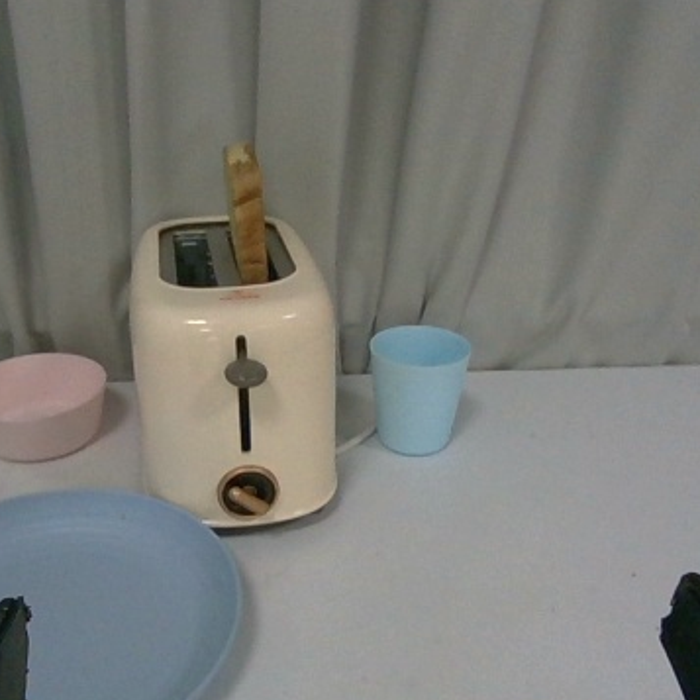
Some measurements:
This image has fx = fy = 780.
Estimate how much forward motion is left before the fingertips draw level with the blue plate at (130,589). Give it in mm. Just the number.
289
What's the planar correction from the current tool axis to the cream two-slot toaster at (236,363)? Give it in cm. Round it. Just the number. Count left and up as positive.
[+2, -13]
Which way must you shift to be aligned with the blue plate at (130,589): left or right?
left
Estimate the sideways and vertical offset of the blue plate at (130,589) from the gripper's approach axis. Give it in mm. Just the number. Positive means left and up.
[+84, -256]
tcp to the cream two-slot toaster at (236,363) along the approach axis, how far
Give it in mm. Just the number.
335
